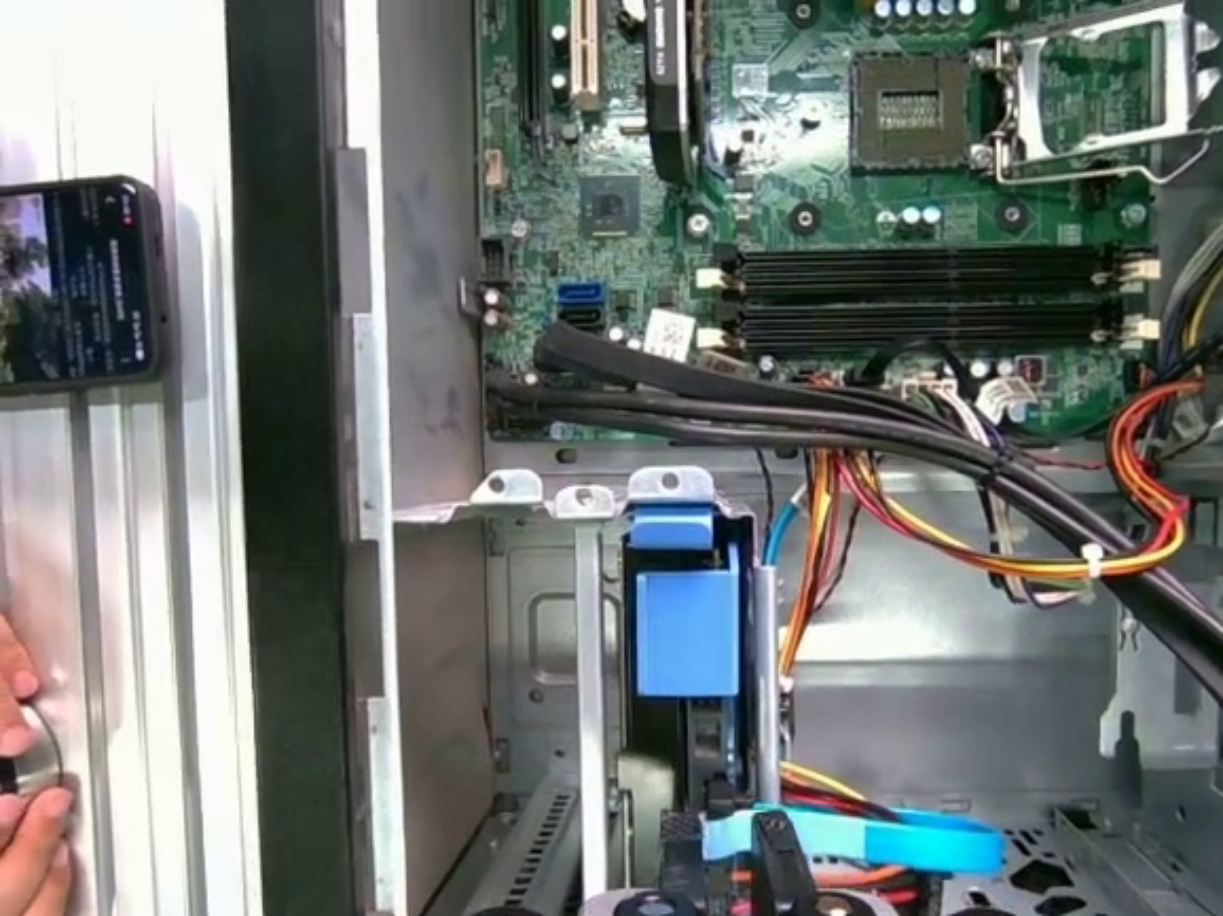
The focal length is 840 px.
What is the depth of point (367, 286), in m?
0.164
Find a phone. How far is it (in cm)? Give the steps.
Location: (81, 242)
Opposite edges: (74, 181), (86, 388)
Span in the image = √((86 − 74)² + (388 − 181)²) = 207 px
True span ≈ 8.0 cm
Distance = focal length × true span / span in the image = 840 × 8.0 / 207 = 32.5 cm
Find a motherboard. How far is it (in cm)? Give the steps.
Location: (750, 189)
Opposite edges: (481, 216), (1152, 216)
Span in the image = 1152 − 481 = 671 px
True span ≈ 24.5 cm
Distance = focal length × true span / span in the image = 840 × 24.5 / 671 = 30.7 cm
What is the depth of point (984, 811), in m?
0.330
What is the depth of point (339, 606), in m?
0.161
